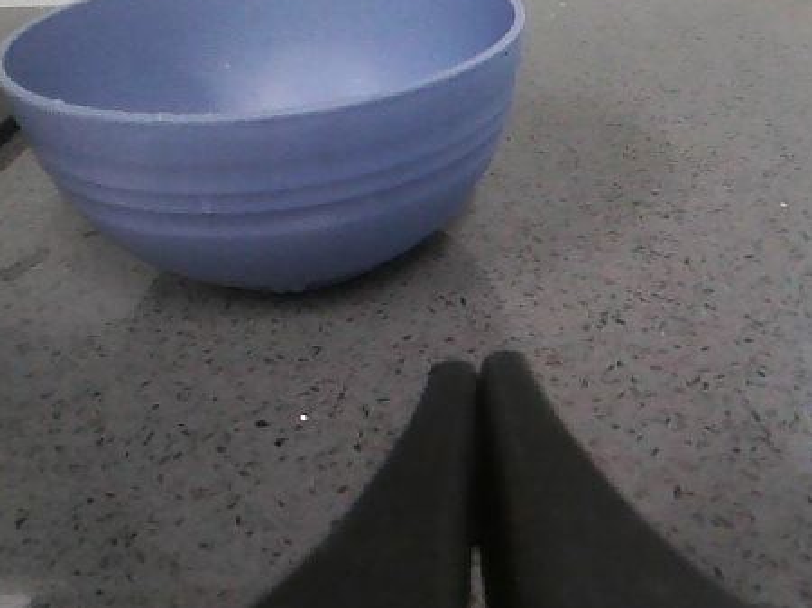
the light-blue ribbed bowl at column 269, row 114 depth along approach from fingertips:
0.092 metres.
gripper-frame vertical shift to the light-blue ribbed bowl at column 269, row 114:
Up: 0.016 metres.
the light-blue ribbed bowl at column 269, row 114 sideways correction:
Left: 0.047 metres.
